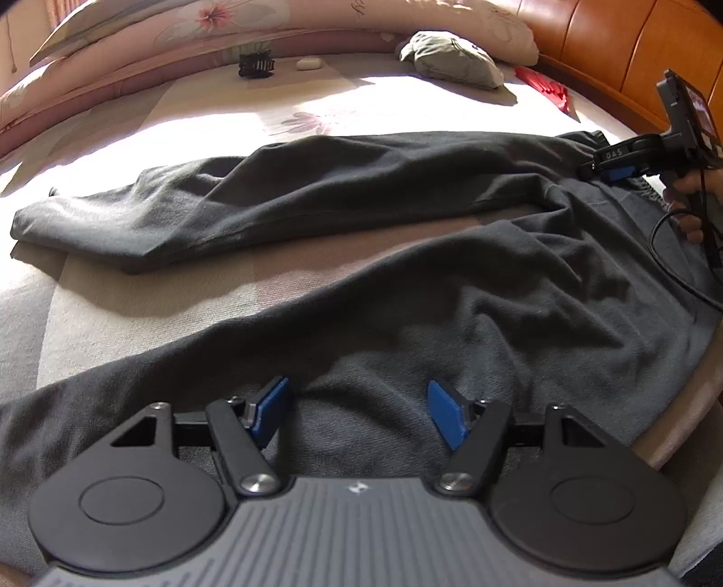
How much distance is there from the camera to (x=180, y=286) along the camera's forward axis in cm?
19.7

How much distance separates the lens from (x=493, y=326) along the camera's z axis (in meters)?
0.169

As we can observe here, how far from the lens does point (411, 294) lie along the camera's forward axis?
18.5 centimetres

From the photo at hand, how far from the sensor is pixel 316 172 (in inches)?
9.39

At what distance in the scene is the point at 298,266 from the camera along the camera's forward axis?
21.2 centimetres

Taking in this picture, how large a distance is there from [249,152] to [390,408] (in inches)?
11.74

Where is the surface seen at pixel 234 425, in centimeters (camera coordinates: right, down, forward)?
(-3.4, 3.3, 8.5)

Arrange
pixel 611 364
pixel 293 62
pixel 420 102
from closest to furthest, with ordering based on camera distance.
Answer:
1. pixel 611 364
2. pixel 420 102
3. pixel 293 62

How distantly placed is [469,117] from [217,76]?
521mm

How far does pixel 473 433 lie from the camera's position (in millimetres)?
79

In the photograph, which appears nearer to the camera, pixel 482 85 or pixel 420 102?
pixel 420 102

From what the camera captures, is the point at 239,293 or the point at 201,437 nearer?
the point at 201,437

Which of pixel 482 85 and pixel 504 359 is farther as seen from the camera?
pixel 482 85

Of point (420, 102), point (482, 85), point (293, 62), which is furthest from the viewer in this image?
point (293, 62)

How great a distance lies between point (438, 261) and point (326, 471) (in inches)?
4.99

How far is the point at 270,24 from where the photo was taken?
537mm

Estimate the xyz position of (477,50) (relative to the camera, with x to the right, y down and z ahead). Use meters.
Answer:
(0.245, -0.520, 0.509)

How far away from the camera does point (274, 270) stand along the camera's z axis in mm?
209

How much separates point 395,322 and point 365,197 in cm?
10.2

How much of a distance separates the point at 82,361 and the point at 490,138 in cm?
38.2

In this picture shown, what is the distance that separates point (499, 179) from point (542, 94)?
574 mm

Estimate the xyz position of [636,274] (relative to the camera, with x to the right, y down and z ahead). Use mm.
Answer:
(244, -27, 219)

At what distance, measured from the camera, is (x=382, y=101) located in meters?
0.416
